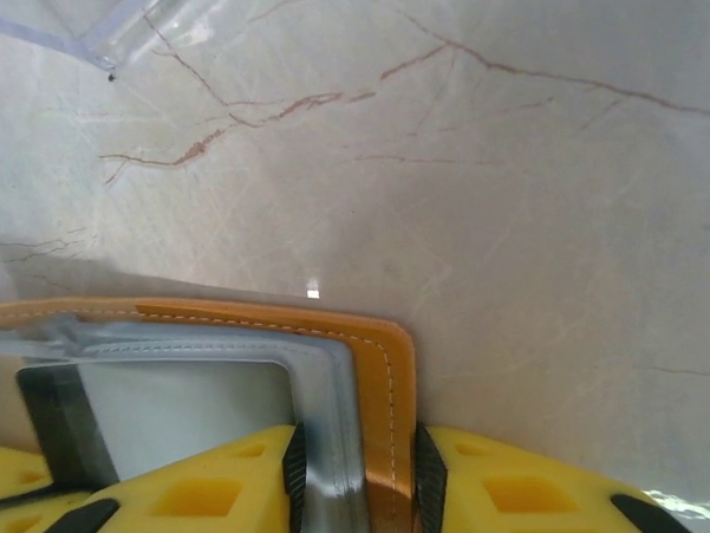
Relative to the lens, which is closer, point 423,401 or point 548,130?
point 548,130

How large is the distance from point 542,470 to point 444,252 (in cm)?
3.6

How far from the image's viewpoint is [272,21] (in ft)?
0.225

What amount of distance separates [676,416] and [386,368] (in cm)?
4.5

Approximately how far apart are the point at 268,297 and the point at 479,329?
4.0cm

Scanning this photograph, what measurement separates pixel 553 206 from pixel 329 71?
0.124ft

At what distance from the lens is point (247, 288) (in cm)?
9.1

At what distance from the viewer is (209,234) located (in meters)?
0.089

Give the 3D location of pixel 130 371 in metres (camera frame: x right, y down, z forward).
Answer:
(-0.048, 0.022, 0.098)

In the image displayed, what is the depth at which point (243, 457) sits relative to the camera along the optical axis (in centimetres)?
7.5

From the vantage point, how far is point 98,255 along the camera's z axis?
10.2cm

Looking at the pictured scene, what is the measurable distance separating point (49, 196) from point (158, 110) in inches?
1.54

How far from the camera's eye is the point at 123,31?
3.06 inches

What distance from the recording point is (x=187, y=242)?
0.300ft

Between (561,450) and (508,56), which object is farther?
(561,450)

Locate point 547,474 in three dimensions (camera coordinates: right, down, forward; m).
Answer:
(0.029, 0.031, 0.068)

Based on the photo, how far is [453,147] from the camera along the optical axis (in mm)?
67

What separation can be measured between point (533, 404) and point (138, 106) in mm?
87

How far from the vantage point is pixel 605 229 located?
0.209 ft

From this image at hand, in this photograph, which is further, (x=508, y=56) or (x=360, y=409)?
(x=360, y=409)

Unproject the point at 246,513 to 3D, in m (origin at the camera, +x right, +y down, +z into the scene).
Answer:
(-0.014, 0.032, 0.060)
